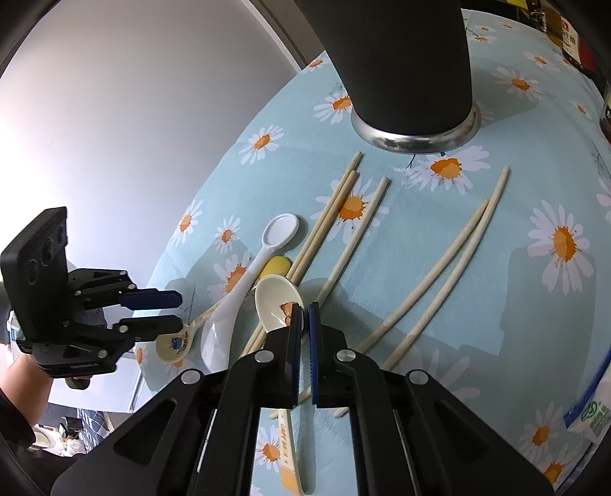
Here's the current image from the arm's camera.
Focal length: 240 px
Query: Taking depth into account, what's the distance between the surface at (341,213) and the surface at (470,388), in inches? Roughly is fine. Leave out the unit.
Result: 5
Query: Which is the more faraway one, the surface at (341,213) or the surface at (306,402)?
Result: surface at (341,213)
Query: How far would I have to move to get from the surface at (327,136) to the surface at (306,402) in a straight line, in inches? Roughly is fine. Leave out the unit.
Result: 8
Query: Find out if the surface at (327,136) is farther than 4.7 inches from the camera
Result: yes
Query: What depth does the camera see the surface at (181,208) at, in inches? Roughly is fine. Leave out the unit.
Result: 50
